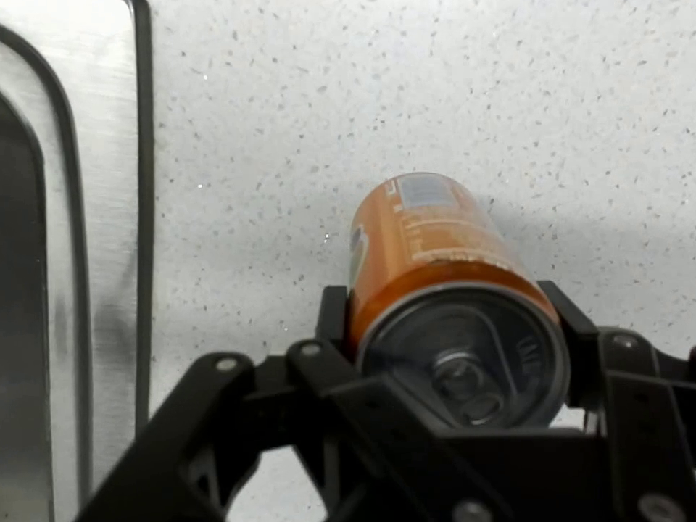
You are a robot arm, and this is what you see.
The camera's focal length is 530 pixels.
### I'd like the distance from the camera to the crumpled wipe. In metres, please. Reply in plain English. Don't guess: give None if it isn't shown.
None

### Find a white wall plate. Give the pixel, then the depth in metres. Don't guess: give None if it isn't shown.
None

### Which of the two, the spot at pixel 182,60 or the spot at pixel 221,390, is further from the camera? Reply in plain English.
Of the spot at pixel 182,60 and the spot at pixel 221,390, the one sitting further away is the spot at pixel 182,60.

### Work out how far the spot at pixel 278,386 is from the camera's viewpoint. In metres, please. Reply in plain English.
The distance between the lens and the spot at pixel 278,386 is 0.118 metres.

### Does the sink sit beyond the 0.19 metres mark from the camera? Don't guess: give None if it isn't shown.
yes

